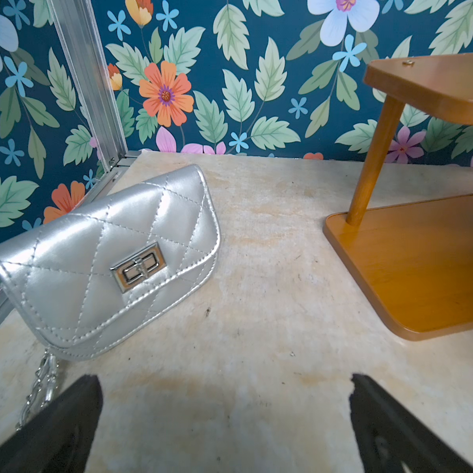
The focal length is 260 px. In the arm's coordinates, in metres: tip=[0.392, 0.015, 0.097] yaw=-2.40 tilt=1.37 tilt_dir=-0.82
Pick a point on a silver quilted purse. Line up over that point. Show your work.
Silver quilted purse: pixel (95, 273)
Where the gripper would land: (232, 459)
Gap right in the picture ≈ -0.084 m
Gap up in the picture ≈ 0.071 m
Picture right, in the arm's axes = (cos(yaw), sin(yaw)) = (cos(-2.40), sin(-2.40)) = (-0.737, -0.675)
Picture up, in the arm's axes = (-sin(yaw), cos(yaw)) = (0.675, -0.737)
Move = gap right · picture right + gap up · picture up = -0.084 · (-0.737, -0.675) + 0.071 · (0.675, -0.737) = (0.110, 0.004) m
New position = tip + move = (0.392, 0.015) + (0.110, 0.004) = (0.502, 0.019) m
Distance to move = √(0.110² + 0.004²) = 0.110 m
Lined up before moving (within 0.02 m)? 0.110 ≥ 0.02, so no
